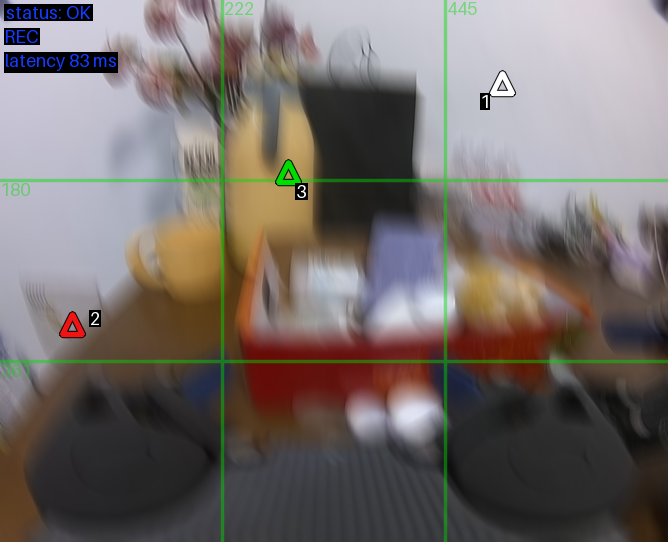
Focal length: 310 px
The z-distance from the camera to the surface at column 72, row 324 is 754 millimetres.
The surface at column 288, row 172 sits 413 millimetres from the camera.
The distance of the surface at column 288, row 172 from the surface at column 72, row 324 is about 915 millimetres.
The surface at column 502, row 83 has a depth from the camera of 577 millimetres.
